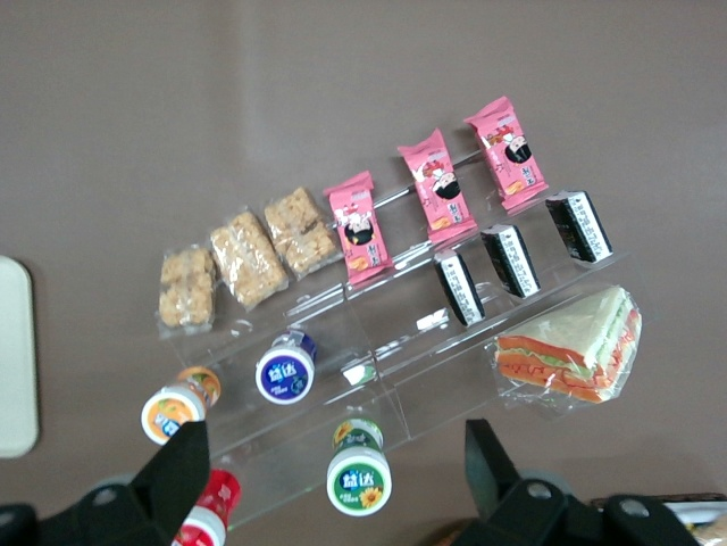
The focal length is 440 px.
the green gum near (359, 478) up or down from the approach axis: down
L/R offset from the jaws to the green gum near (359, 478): 0.1 centimeters to the right
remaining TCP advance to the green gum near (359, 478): 19.7 centimeters
